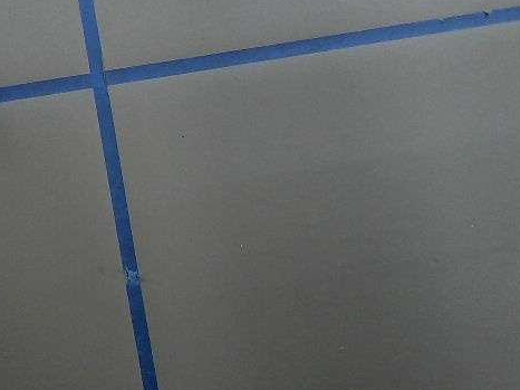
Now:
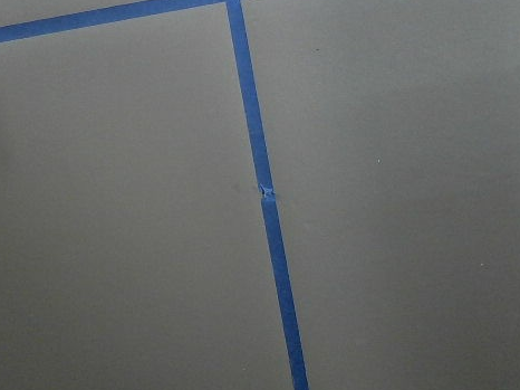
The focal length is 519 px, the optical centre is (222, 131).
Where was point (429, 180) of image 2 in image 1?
[290, 265]
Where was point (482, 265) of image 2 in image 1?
[343, 349]
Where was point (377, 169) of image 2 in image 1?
[240, 253]
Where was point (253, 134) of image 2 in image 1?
[119, 218]
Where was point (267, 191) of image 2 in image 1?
[131, 274]
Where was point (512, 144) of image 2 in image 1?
[372, 231]
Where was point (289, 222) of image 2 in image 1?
[153, 305]
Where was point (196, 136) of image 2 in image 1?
[63, 219]
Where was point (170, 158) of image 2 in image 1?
[36, 239]
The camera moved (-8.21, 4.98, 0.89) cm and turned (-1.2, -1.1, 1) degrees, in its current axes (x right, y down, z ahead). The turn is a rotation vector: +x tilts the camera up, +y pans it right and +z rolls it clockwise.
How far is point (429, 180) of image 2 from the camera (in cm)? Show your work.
Same point in image 1: (290, 265)
Lens distortion: small
With the camera's turn undone = (290, 265) rotated by (1.2, 1.1, -1) degrees = (302, 253)
Disparity in x = 302 − 429 = -127 px
Pixels from centre = 302 − 222 = 80 px
Depth = (focal length × move right − pixels from centre × move ahead) ÷ disparity = (519 × (-8.21) − 80 × 0.89) ÷ (-127) = (-4260.99 − 71.2) ÷ (-127) = -4332.19 ÷ (-127) = 34.1 cm
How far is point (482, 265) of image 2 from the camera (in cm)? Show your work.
Same point in image 1: (343, 349)
Lens distortion: small
With the camera's turn undone = (343, 349) rotated by (1.2, 1.1, -1) degrees = (356, 335)
Disparity in x = 356 − 482 = -126 px
Pixels from centre = 356 − 222 = 134 px
Depth = (focal length × move right − pixels from centre × move ahead) ÷ disparity = (519 × (-8.21) − 134 × 0.89) ÷ (-126) = (-4260.99 − 119.26) ÷ (-126) = -4380.25 ÷ (-126) = 34.8 cm
